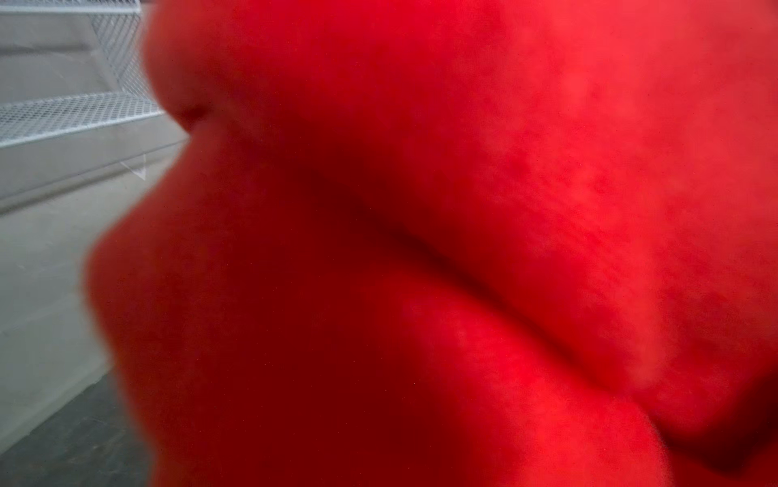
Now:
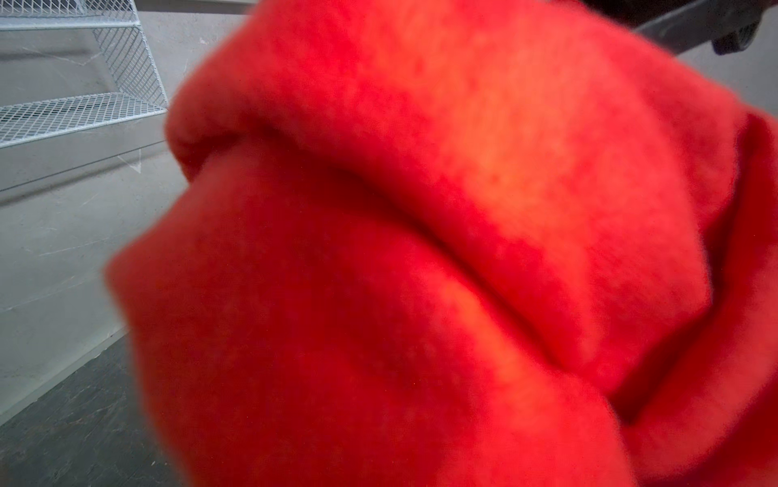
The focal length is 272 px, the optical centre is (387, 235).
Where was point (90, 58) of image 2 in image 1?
[90, 55]
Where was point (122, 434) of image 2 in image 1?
[120, 478]
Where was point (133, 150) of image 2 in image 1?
[137, 155]
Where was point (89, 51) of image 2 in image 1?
[88, 47]
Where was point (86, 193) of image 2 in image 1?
[86, 202]
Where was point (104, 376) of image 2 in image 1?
[102, 406]
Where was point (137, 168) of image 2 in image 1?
[142, 175]
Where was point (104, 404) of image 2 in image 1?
[101, 440]
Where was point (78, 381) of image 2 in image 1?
[74, 411]
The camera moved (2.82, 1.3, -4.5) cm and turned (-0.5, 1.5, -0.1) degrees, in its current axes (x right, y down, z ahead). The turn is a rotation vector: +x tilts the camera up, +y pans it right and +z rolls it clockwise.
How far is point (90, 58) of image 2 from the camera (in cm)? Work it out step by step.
In image 1: (90, 55)
Lens distortion: small, but non-square pixels can throw off triangulation
Estimated depth ≈ 35.4 cm
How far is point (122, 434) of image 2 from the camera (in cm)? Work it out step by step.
In image 1: (120, 478)
Lens distortion: small, but non-square pixels can throw off triangulation
Estimated depth ≈ 32.5 cm
